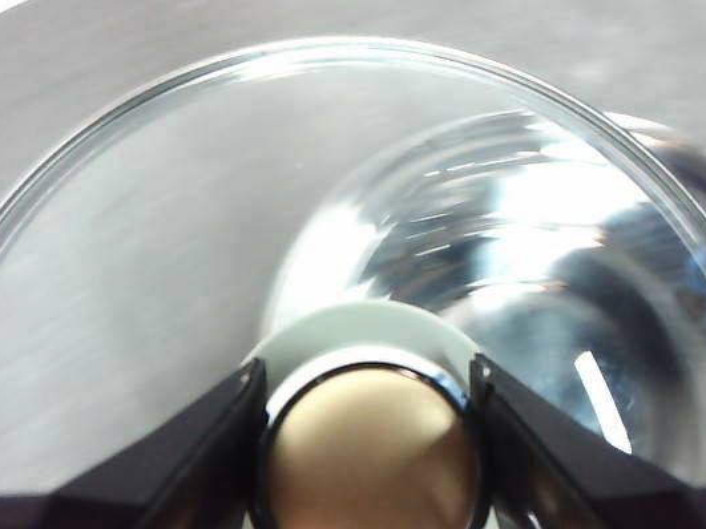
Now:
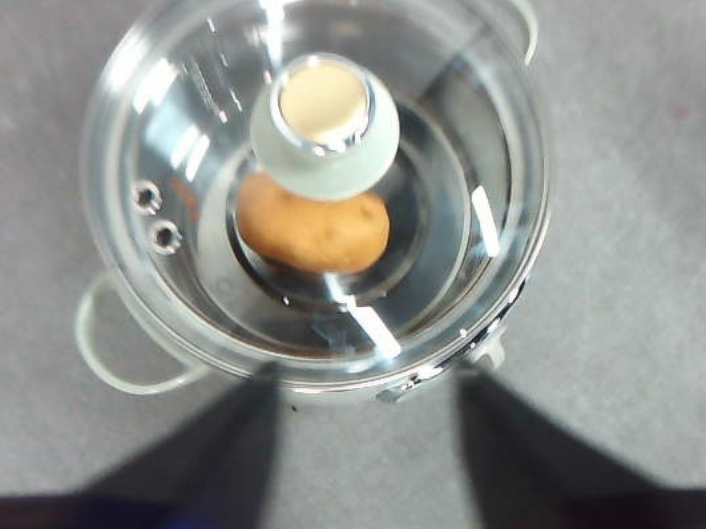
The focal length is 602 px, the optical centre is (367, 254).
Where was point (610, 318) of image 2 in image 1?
out of view
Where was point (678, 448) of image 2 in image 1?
out of view
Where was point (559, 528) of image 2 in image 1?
on the gripper
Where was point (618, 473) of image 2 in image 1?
on the gripper
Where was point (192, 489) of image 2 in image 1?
on the gripper
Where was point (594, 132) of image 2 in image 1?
out of view
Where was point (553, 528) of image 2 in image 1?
on the gripper
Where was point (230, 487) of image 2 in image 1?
on the gripper
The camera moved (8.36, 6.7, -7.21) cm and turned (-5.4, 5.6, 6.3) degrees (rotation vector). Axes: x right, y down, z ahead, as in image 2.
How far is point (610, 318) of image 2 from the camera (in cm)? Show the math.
Same point in image 1: out of view, so can't triangulate
Estimated depth ≈ 44.6 cm
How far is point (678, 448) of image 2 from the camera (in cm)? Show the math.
Same point in image 1: out of view, so can't triangulate
Estimated depth ≈ 42.6 cm
